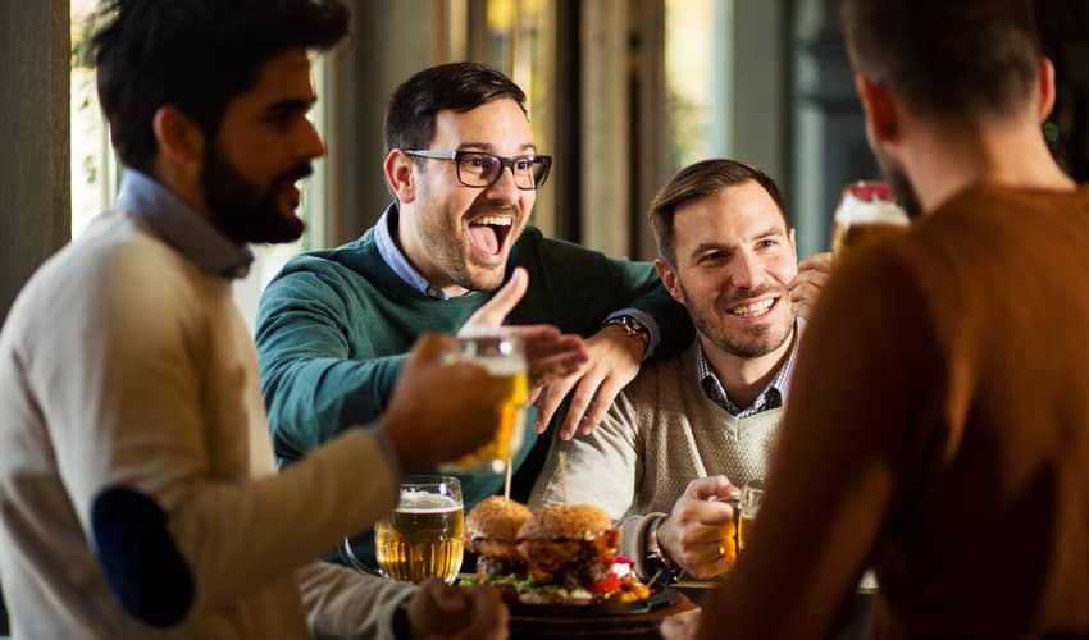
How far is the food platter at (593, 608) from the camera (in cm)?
193.6
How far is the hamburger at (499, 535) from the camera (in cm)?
214.8
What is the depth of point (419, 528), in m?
2.215
